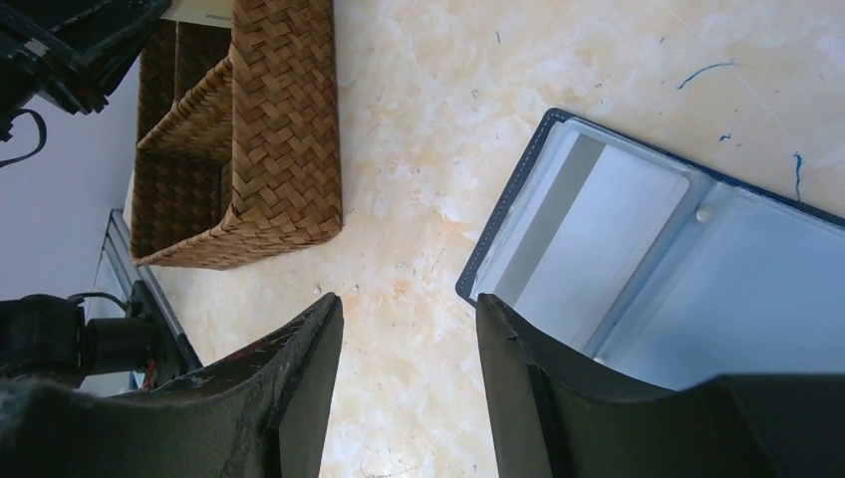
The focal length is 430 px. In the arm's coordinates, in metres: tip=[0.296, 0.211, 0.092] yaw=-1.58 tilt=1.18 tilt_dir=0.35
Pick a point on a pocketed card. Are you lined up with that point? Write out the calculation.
Pocketed card: at (598, 239)
Going straight down, the gripper lands at: (521, 306)
Offset right in the image ≈ 0.043 m
Offset up in the image ≈ 0.026 m
Image right, in the arm's axes = (cos(yaw), sin(yaw)) = (cos(-1.58), sin(-1.58)) = (-0.009, -1.000)
Image up, in the arm's axes = (-sin(yaw), cos(yaw)) = (1.000, -0.009)
Move = offset right × image right + offset up × image up = 0.043 × (-0.009, -1.000) + 0.026 × (1.000, -0.009) = (0.026, -0.043) m
Goal = tip + move = (0.296, 0.211) + (0.026, -0.043) = (0.322, 0.168) m
Distance to move = √(0.026² + (-0.043)²) = 0.050 m
Lined up (within 0.02 m)? 0.050 ≥ 0.02, so no
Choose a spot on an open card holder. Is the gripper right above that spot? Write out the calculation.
Open card holder: at (757, 269)
Going straight down, the gripper lands at: (521, 306)
Offset right in the image ≈ 0.094 m
Offset up in the image ≈ 0.010 m
Image right, in the arm's axes = (cos(yaw), sin(yaw)) = (cos(-1.58), sin(-1.58)) = (-0.009, -1.000)
Image up, in the arm's axes = (-sin(yaw), cos(yaw)) = (1.000, -0.009)
Move = offset right × image right + offset up × image up = 0.094 × (-0.009, -1.000) + 0.010 × (1.000, -0.009) = (0.009, -0.094) m
Goal = tip + move = (0.296, 0.211) + (0.009, -0.094) = (0.305, 0.117) m
Distance to move = √(0.009² + (-0.094)²) = 0.094 m
Lined up (within 0.02 m)? 0.094 ≥ 0.02, so no
